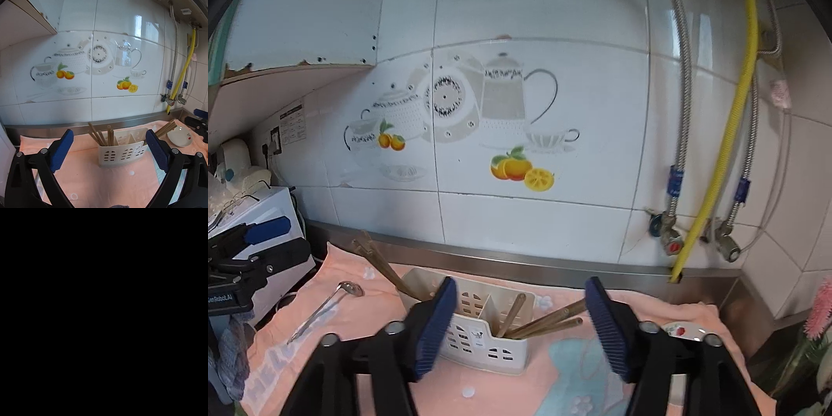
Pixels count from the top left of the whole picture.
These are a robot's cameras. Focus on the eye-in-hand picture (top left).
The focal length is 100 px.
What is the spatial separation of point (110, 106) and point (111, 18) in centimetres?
35.1

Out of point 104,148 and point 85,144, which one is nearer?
point 104,148

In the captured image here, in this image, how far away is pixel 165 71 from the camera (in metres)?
0.401

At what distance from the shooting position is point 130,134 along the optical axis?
346mm

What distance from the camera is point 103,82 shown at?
35.9 centimetres

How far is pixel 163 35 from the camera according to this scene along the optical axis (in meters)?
0.313

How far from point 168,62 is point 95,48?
1.171ft

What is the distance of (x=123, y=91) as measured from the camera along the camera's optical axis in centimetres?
39.7

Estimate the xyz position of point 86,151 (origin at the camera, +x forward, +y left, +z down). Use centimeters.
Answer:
(40.0, 8.2, 20.9)

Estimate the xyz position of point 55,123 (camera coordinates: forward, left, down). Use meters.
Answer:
(0.385, 0.211, 0.084)

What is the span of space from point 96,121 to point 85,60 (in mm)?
252

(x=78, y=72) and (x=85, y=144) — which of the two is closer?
(x=78, y=72)

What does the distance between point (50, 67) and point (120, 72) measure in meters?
0.254

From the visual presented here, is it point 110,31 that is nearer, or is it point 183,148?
point 110,31

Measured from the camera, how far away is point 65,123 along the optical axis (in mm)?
392

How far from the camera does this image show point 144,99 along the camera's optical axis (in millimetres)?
440

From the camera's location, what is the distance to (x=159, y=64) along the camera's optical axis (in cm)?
37.6
